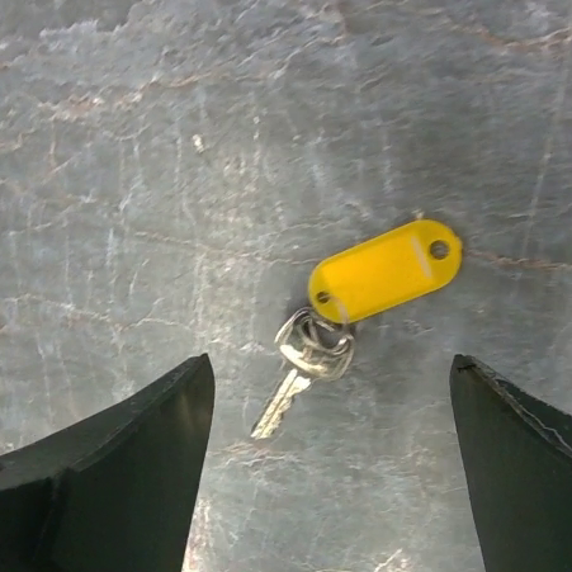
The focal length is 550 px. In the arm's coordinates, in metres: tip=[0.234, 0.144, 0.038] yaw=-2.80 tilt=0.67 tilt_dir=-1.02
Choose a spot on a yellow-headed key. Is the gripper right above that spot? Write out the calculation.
Yellow-headed key: pixel (401, 265)
Going straight down, the gripper lands at: (348, 336)
Offset right in the image ≈ 0.017 m
Offset up in the image ≈ 0.024 m
Image right, in the arm's axes = (cos(yaw), sin(yaw)) = (cos(-2.80), sin(-2.80)) = (-0.942, -0.335)
Image up, in the arm's axes = (-sin(yaw), cos(yaw)) = (0.335, -0.942)
Move = offset right · image right + offset up · image up = 0.017 · (-0.942, -0.335) + 0.024 · (0.335, -0.942) = (-0.008, -0.028) m
New position = tip + move = (0.234, 0.144) + (-0.008, -0.028) = (0.226, 0.116) m
Distance to move = √((-0.008)² + (-0.028)²) = 0.029 m
Lined up (within 0.02 m)? 0.029 ≥ 0.02, so no
